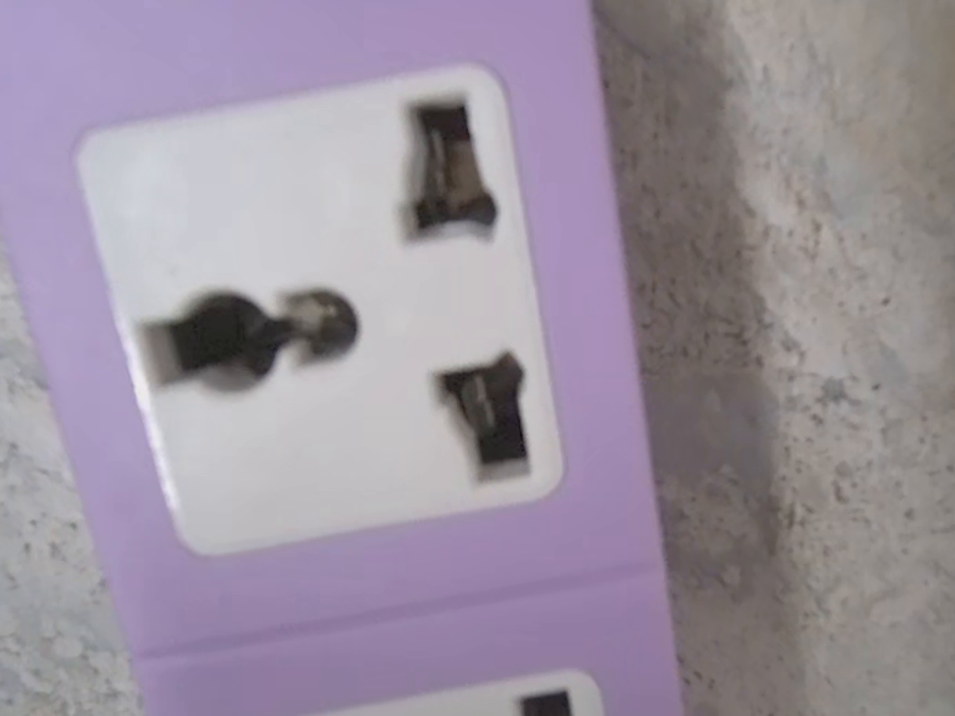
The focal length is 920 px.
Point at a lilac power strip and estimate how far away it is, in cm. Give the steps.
Pixel: (375, 539)
Edge pixels: (107, 575), (653, 501)
Size in the image = √((653 - 107)² + (575 - 501)²) = 551 px
True size ≈ 4.5 cm
Distance = focal length × true size / size in the image = 920 × 4.5 / 551 = 7.5 cm
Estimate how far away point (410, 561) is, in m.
0.076
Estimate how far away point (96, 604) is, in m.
0.115
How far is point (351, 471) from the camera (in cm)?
7.4
